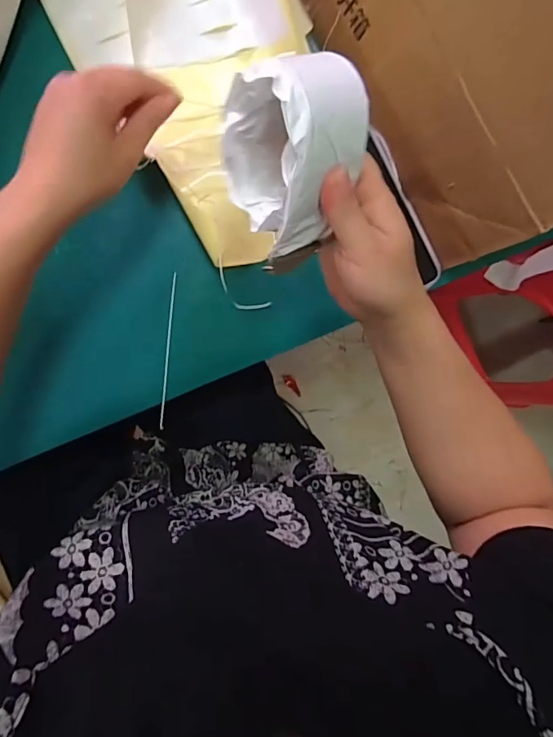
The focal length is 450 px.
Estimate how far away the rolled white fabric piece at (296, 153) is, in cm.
26.8
